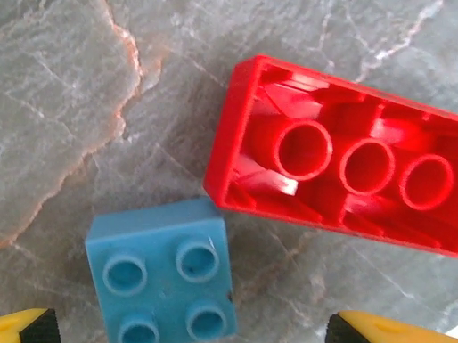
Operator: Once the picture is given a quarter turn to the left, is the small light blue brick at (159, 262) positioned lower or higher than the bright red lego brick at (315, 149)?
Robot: lower
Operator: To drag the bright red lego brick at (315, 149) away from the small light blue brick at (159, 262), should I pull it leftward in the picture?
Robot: no
